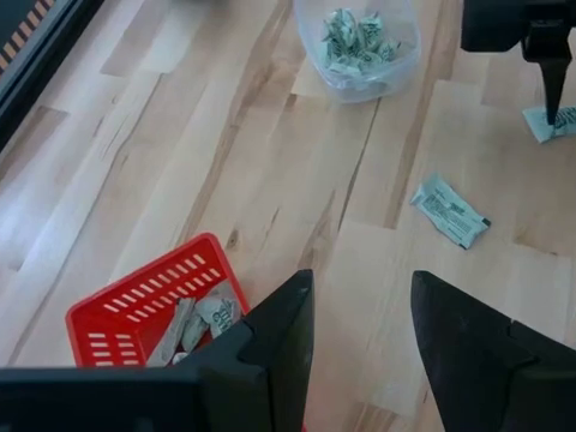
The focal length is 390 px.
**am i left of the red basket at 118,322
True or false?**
false

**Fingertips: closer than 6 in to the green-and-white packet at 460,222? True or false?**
false

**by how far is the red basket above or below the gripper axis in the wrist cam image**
down 4.5 in

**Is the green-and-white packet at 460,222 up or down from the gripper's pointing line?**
down

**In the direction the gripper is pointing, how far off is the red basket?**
5.7 in

